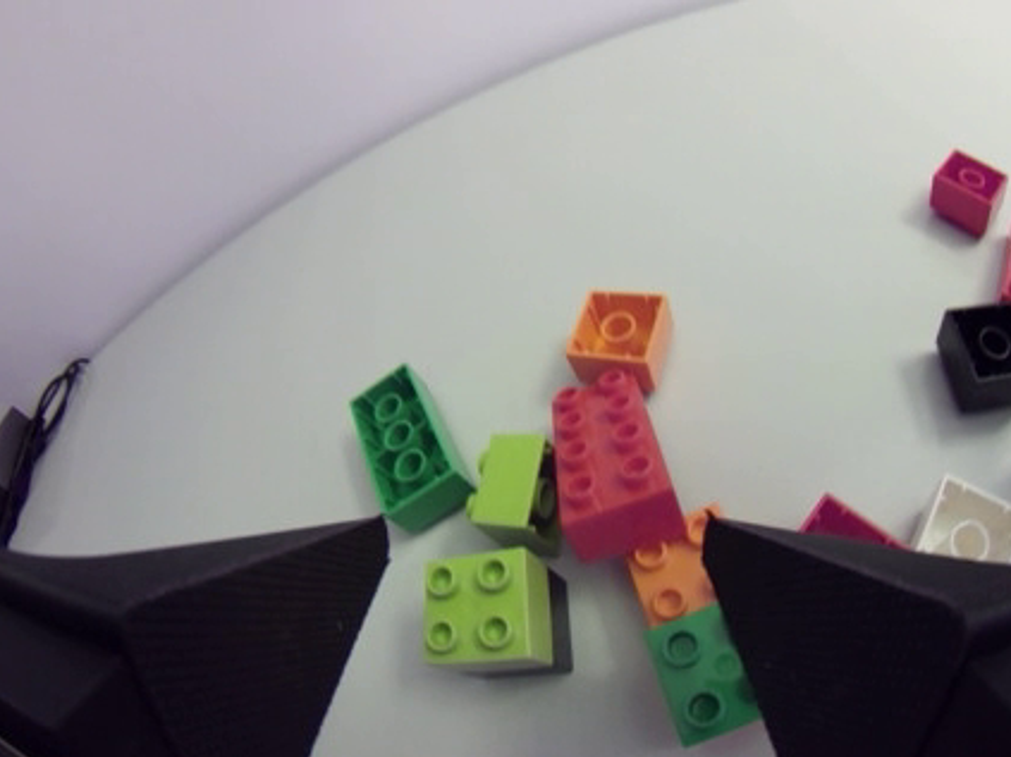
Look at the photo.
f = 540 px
> In this image, is the red block near (x=622, y=514) narrower than 4.5 centimeters? (yes/no)
yes
> Which has more distance from the camera: the lime brick near (x=510, y=505) or the green brick near (x=414, y=464)?
the green brick
